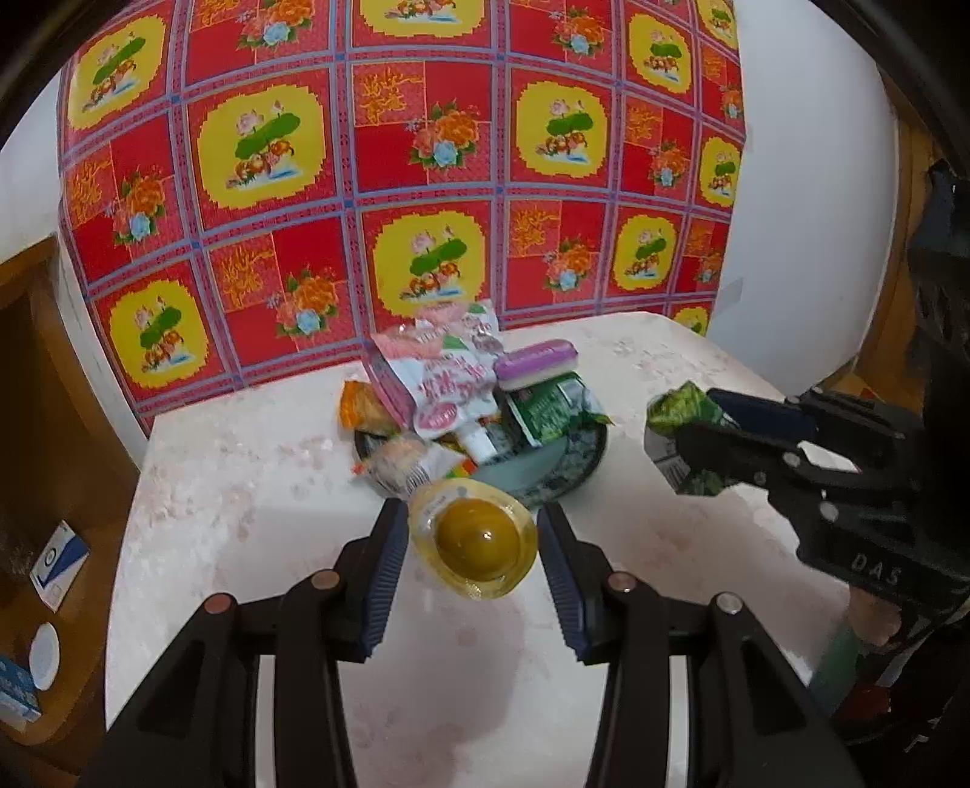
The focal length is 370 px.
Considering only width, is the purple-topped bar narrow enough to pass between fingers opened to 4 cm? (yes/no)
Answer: yes
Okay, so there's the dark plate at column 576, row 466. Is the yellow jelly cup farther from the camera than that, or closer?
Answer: closer
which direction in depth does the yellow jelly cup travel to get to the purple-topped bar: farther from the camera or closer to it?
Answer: farther
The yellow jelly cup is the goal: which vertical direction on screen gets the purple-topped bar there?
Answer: down
